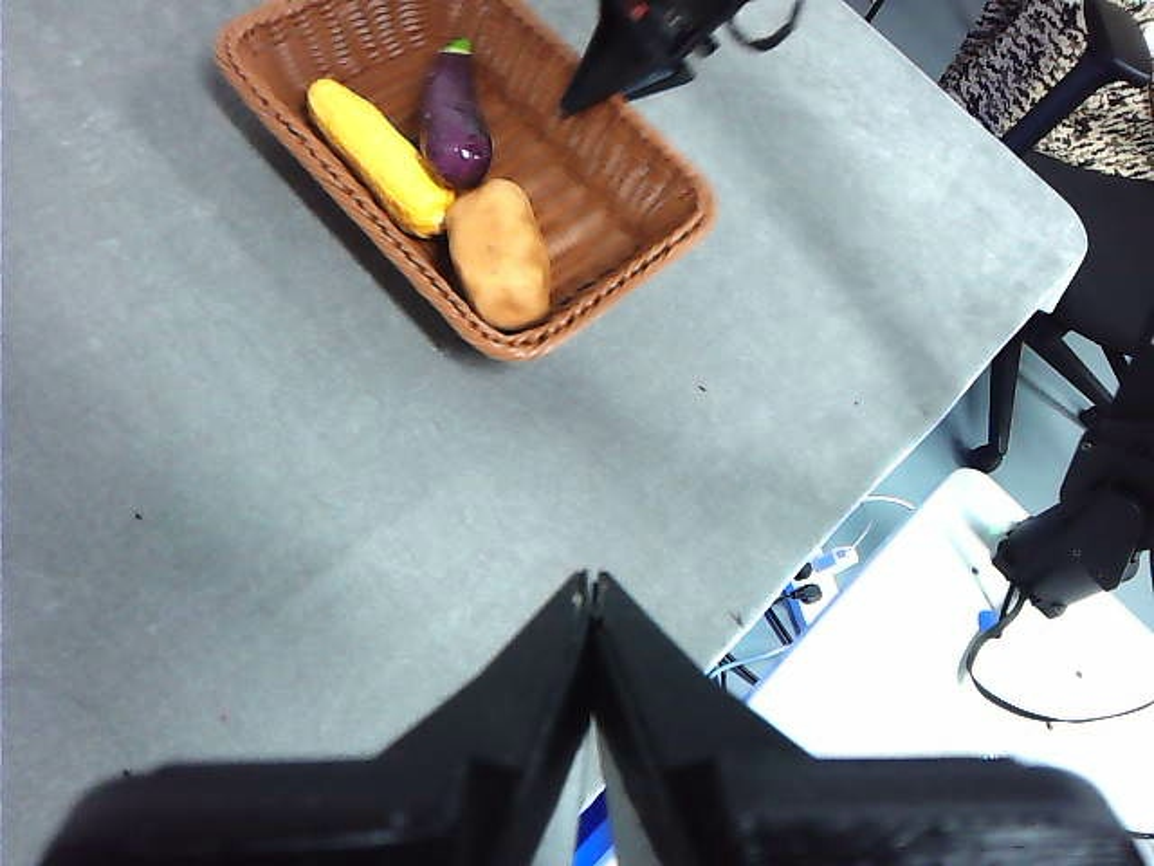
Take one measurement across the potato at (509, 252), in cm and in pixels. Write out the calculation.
Real size ≈ 5.8 cm
Edge pixels: (457, 272), (543, 240)
Size in pixels = √((543 − 457)² + (272 − 240)²) = 92 px
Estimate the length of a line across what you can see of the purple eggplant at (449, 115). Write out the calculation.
Real size ≈ 3.8 cm
Edge pixels: (422, 121), (479, 110)
Size in pixels = √((479 − 422)² + (121 − 110)²) = 58 px
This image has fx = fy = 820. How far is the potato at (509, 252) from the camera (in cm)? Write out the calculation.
Depth = focal length × real size ÷ size in pixels = 820 × 5.8 ÷ 92 = 51.7 cm
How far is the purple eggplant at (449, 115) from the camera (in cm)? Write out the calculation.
Depth = focal length × real size ÷ size in pixels = 820 × 3.8 ÷ 58 = 53.7 cm
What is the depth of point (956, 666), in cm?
52.3
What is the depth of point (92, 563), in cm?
39.5
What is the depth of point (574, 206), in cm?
59.9
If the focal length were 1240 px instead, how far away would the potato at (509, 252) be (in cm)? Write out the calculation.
Depth = focal length × real size ÷ size in pixels = 1240 × 5.8 ÷ 92 = 78.2 cm
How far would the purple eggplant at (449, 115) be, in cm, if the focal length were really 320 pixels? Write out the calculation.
Depth = focal length × real size ÷ size in pixels = 320 × 3.8 ÷ 58 = 21.0 cm
